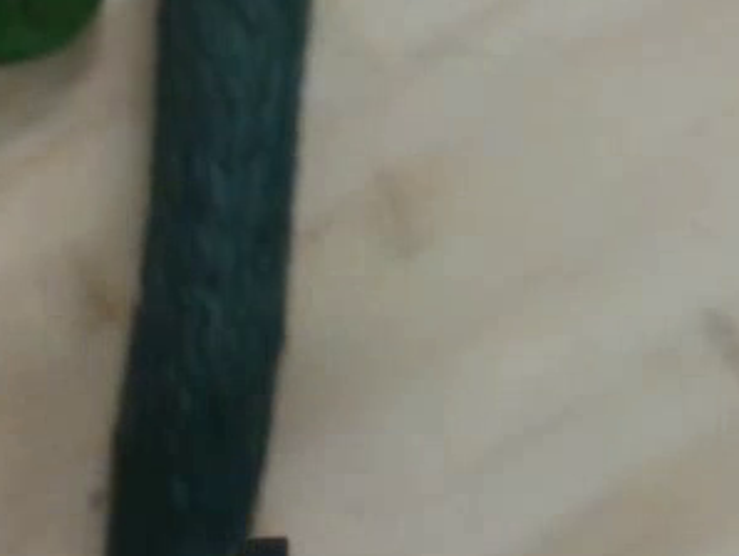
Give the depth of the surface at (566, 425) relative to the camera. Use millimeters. ~360 millimeters.
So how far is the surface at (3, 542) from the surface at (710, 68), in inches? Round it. ~8 inches.
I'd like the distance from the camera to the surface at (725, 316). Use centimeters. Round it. ~37 centimeters.
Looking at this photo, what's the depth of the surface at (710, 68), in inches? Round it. ~15 inches.
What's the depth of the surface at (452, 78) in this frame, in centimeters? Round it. ~38 centimeters.
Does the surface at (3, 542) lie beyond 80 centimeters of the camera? Nope.
